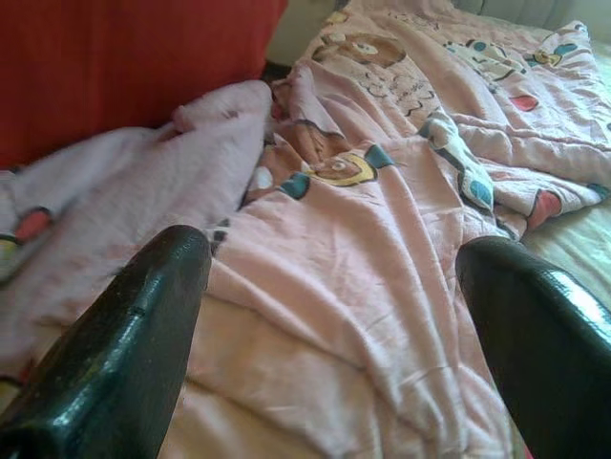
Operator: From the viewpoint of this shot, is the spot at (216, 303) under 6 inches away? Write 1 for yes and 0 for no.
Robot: 0
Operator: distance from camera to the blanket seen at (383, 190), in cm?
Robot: ~36.7 centimetres
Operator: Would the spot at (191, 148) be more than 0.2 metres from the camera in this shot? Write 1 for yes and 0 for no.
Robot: 1
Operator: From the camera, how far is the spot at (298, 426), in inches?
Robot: ~8.8 inches
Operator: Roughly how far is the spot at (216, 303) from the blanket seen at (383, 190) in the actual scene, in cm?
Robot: ~19.5 centimetres
